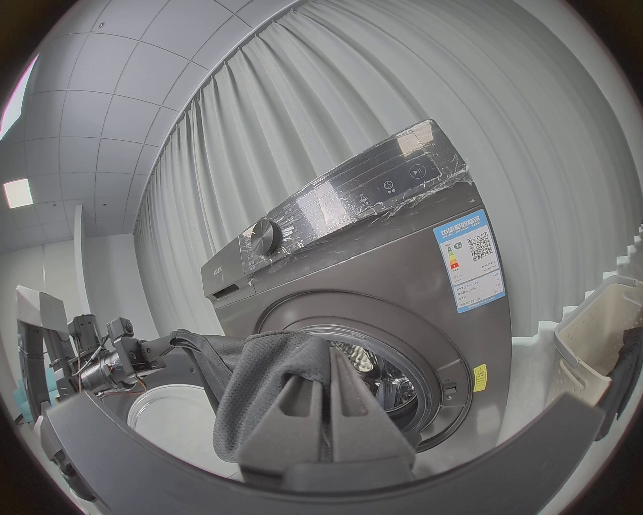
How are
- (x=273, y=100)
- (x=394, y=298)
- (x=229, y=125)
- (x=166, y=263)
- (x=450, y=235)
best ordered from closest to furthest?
(x=450, y=235) < (x=394, y=298) < (x=273, y=100) < (x=229, y=125) < (x=166, y=263)

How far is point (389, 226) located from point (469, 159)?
0.76 meters

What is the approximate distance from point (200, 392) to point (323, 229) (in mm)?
429

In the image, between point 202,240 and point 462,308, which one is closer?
point 462,308

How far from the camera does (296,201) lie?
25.8cm

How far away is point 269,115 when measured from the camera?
0.84 meters

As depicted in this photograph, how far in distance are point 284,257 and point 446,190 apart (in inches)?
9.27

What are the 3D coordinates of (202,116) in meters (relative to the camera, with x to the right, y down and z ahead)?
(-1.160, -1.351, 1.179)

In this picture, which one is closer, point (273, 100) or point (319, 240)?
point (319, 240)

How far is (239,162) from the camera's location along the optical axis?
1.01 meters

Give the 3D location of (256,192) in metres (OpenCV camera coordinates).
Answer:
(-0.400, -0.390, 0.979)

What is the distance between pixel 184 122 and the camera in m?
1.33

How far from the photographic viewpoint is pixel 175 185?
142.4 centimetres

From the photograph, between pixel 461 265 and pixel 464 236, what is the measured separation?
3.4 centimetres

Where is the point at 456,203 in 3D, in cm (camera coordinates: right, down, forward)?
(15.2, -6.1, 16.3)

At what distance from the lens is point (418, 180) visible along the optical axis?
0.17m

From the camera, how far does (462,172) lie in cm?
14.5

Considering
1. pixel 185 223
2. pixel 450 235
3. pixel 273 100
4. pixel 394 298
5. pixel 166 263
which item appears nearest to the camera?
pixel 450 235

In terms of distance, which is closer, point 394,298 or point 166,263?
point 394,298

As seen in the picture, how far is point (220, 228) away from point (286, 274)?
3.647 feet

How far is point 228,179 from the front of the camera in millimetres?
1037

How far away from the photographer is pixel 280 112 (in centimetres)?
86.6

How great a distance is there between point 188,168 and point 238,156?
2.504 ft
